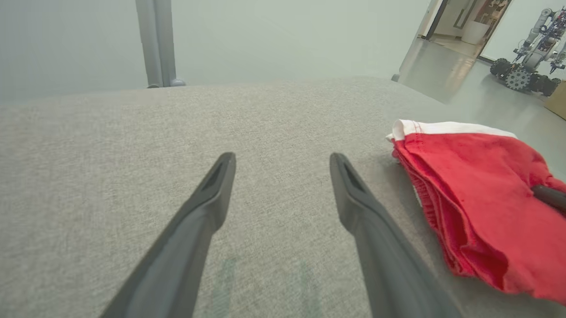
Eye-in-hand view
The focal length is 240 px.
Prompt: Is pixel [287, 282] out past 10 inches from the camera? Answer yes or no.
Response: No

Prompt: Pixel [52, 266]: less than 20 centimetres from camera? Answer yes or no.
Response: Yes

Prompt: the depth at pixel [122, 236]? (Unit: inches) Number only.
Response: 5.0

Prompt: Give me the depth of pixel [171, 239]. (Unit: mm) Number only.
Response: 67

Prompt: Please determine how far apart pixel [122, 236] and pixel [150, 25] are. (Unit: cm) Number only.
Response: 49.4

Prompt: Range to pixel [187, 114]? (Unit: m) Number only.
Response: 0.229

